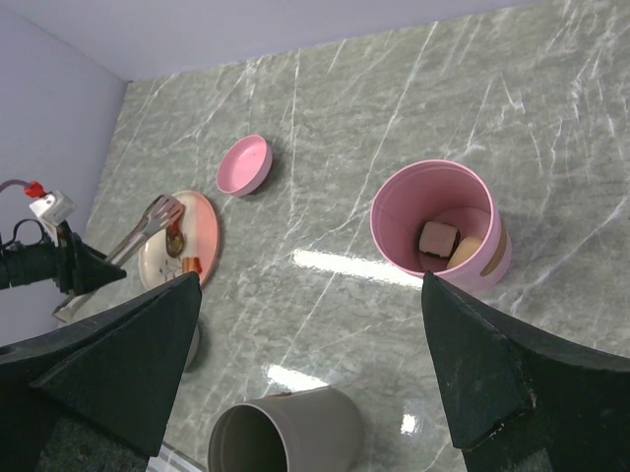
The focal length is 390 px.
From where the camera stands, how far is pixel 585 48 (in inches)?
17.40

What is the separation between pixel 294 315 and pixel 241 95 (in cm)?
43.0

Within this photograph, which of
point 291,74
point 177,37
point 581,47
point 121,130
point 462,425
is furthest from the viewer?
point 121,130

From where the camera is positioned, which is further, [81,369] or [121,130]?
[121,130]

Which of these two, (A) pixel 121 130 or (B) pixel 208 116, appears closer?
(B) pixel 208 116

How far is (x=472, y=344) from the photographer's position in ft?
0.320

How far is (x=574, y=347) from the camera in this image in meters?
0.080

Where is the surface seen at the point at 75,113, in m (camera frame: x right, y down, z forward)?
(-0.582, -0.284, 0.902)

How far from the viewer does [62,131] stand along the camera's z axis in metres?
0.883

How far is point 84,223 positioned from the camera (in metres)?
0.934

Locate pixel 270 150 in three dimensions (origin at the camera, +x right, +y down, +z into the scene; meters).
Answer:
(-0.084, -0.133, 0.622)

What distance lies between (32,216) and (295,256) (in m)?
0.663

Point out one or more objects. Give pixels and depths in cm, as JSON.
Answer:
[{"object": "pink lunch box", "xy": [434, 170], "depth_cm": 36.1}, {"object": "grey tub", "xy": [329, 439], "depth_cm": 40.6}]

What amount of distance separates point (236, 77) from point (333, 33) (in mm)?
220

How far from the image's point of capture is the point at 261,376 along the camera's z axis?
1.858ft

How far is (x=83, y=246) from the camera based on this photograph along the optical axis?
0.586 metres

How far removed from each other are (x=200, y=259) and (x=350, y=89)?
0.379 metres

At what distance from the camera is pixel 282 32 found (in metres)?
0.661
